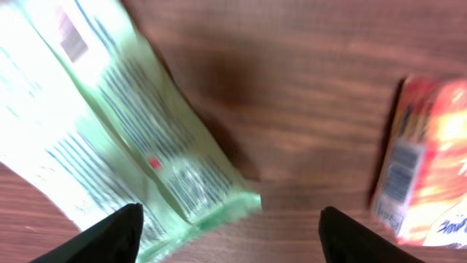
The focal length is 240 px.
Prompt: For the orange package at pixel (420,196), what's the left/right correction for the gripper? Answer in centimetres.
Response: Right: 8.5 centimetres

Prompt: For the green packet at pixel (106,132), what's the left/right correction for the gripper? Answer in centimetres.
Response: Left: 6.2 centimetres

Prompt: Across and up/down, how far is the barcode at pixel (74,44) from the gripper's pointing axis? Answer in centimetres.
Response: Left: 7.1 centimetres and up: 6.2 centimetres

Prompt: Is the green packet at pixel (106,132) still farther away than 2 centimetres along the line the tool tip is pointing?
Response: Yes

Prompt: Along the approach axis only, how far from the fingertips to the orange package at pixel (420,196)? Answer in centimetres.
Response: Around 1.2 centimetres

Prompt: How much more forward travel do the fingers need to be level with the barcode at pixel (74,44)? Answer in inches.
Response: Around 1.5 inches

